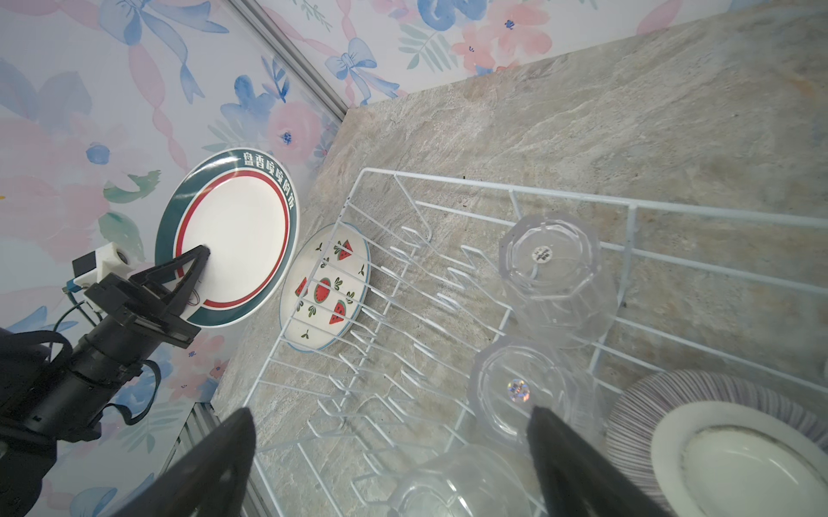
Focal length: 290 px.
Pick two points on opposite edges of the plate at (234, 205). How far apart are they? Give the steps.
True span ≈ 20.7 cm
Edge pixels: (190, 322), (263, 152)
Span in pixels = √((263 - 190)² + (322 - 152)²) = 185 px
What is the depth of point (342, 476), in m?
0.360
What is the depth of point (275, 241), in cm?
35.7
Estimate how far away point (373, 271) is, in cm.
46.5
